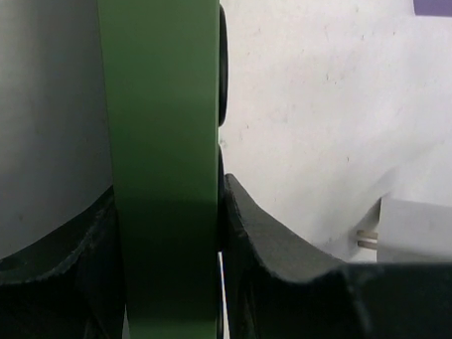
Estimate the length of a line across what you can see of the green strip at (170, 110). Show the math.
Real size ≈ 2.6 cm
Endpoints: (108, 110), (217, 110)
Size in pixels = 217 - 108 = 109 px
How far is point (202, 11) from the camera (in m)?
0.087
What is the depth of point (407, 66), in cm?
29.5
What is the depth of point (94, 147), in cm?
13.8
